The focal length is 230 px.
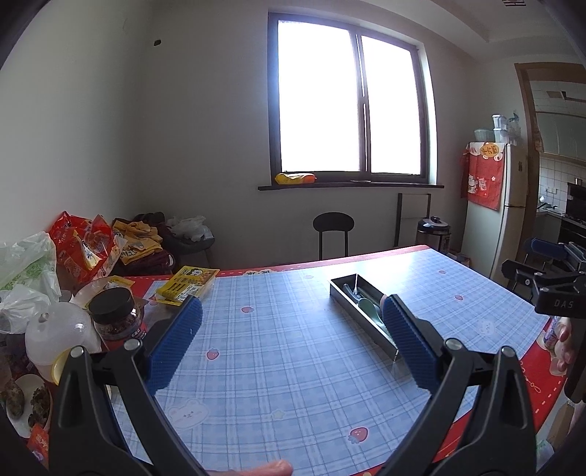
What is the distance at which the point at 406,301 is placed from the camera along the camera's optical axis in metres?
0.50

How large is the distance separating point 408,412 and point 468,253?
2.02 meters

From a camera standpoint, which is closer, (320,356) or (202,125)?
(320,356)

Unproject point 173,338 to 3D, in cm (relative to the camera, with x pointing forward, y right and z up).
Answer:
(7.8, -5.0, -4.4)

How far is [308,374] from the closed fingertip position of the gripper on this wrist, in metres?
0.28

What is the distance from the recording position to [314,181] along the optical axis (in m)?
1.43

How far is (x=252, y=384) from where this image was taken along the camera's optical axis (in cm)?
30.4

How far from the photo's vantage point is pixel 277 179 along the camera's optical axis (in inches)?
54.32

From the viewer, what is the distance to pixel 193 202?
4.240 feet

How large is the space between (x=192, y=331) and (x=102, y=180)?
1082 mm

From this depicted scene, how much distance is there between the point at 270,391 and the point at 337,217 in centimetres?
112.4

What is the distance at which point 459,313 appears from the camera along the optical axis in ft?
1.36

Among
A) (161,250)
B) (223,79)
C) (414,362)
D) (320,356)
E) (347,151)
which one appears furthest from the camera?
(347,151)

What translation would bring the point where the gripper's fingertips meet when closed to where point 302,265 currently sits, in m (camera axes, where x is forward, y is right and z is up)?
(0.616, 0.031, -0.066)

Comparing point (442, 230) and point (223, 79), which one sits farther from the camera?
point (442, 230)

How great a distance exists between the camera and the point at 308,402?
269 millimetres

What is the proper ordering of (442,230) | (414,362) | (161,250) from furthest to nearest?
(442,230)
(161,250)
(414,362)

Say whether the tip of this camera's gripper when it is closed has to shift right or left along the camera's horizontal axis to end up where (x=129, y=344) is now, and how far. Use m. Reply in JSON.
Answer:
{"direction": "left", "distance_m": 0.062}

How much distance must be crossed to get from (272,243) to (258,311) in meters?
0.97

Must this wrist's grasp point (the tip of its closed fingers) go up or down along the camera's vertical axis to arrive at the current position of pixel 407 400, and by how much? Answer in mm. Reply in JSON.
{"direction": "down", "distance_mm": 220}

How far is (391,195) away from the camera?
1.58m

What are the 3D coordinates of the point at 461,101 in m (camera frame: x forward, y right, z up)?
(1.446, 1.651, 1.302)

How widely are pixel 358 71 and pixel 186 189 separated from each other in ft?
5.03

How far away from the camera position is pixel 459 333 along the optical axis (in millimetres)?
355

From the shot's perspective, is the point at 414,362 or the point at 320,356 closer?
the point at 414,362

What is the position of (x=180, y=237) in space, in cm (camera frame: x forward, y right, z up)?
(106.7, -58.3, -1.5)

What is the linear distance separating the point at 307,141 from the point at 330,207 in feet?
1.60
